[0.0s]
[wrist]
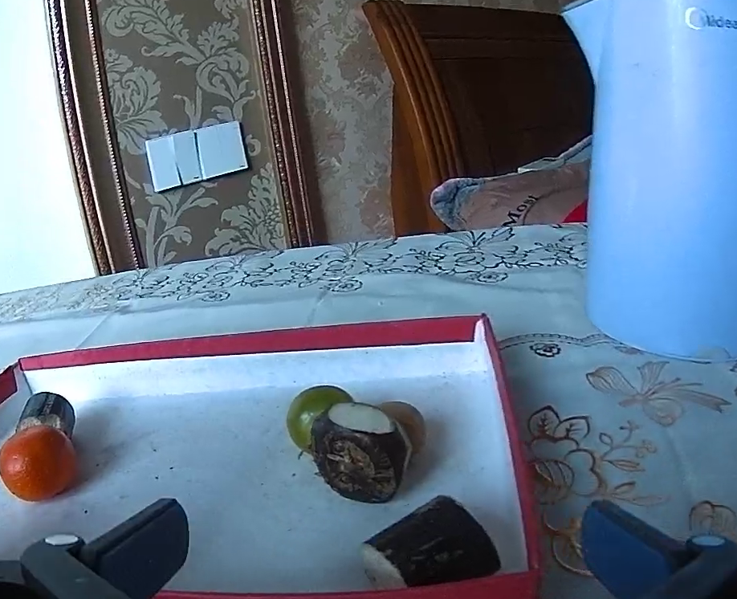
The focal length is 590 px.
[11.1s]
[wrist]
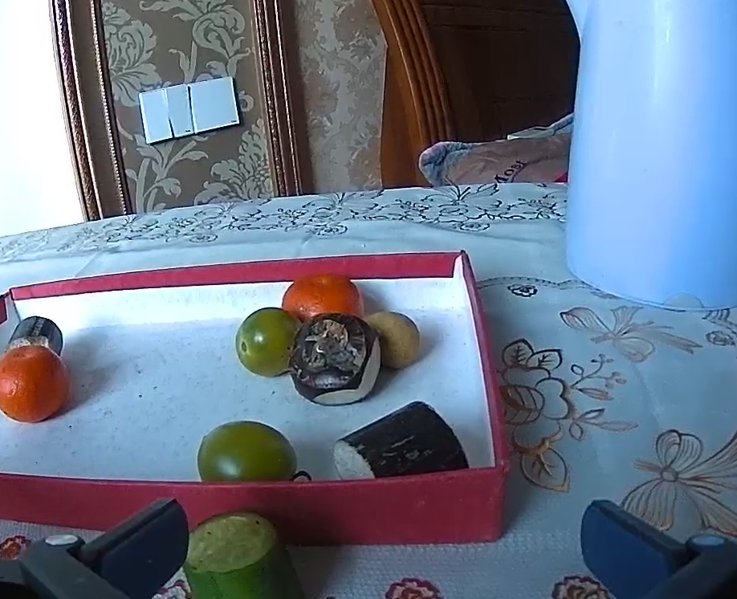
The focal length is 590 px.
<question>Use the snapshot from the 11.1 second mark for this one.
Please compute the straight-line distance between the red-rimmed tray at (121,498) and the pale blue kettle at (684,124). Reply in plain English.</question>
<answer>Roughly 0.344 meters in a straight line.</answer>
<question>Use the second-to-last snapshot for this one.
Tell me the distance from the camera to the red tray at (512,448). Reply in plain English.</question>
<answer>That's 0.224 meters.</answer>
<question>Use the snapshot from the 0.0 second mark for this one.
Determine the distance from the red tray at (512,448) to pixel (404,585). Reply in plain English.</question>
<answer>0.078 meters or so.</answer>
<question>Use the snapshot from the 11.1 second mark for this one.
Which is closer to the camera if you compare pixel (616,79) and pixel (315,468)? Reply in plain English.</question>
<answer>Pretty sure it's pixel (315,468).</answer>
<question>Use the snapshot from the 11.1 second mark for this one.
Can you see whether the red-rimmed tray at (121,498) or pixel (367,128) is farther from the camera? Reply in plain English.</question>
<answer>The more distant is pixel (367,128).</answer>
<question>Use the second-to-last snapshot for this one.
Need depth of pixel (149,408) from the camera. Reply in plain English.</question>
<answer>Roughly 0.345 meters.</answer>
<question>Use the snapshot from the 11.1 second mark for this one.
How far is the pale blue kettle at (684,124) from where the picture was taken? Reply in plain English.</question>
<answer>Somewhere near 0.308 meters.</answer>
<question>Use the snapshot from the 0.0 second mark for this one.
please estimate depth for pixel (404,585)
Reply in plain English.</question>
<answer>It's 0.168 meters away.</answer>
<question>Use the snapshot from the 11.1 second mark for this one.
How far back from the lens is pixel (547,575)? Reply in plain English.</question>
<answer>Estimated at 0.172 meters.</answer>
